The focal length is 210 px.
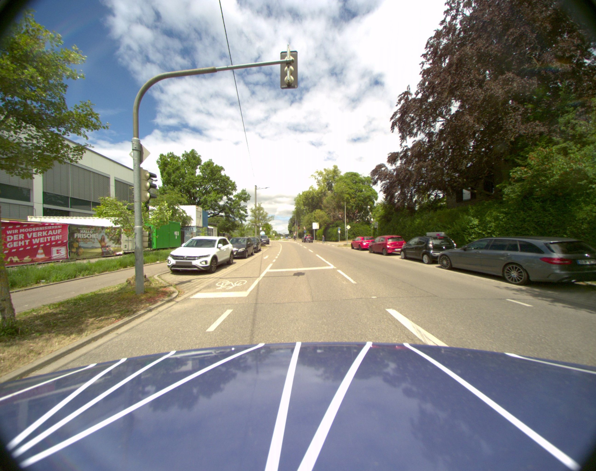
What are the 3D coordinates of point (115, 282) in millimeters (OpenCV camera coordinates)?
(-6421, 1550, 7318)

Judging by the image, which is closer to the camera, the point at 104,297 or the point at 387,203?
the point at 104,297

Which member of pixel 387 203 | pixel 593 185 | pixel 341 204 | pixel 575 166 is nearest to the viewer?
pixel 593 185

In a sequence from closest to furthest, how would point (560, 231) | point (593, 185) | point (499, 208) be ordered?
point (593, 185) → point (560, 231) → point (499, 208)

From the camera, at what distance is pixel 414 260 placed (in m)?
12.8

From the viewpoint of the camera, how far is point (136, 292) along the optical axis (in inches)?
233

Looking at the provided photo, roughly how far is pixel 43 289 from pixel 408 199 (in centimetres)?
2150

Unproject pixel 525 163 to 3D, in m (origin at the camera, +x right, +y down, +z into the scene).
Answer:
(11.97, -3.91, 11.08)

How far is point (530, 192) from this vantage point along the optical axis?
372 inches

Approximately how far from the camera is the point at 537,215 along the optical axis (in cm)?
938

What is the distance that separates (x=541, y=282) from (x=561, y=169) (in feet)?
17.0

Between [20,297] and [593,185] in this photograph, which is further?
[593,185]

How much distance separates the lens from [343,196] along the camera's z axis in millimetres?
46053

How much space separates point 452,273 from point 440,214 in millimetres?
9336

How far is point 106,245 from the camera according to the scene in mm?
13819

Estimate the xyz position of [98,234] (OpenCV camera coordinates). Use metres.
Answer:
(-12.77, -0.24, 13.30)

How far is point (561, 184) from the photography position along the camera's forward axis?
8.18 m

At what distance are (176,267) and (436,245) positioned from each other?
12050 mm

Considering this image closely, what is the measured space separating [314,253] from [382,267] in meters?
7.04

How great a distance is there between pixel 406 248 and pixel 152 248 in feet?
68.7

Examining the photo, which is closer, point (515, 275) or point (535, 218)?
point (515, 275)

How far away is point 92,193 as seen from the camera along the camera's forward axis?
23.1 m

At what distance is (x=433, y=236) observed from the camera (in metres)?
15.5
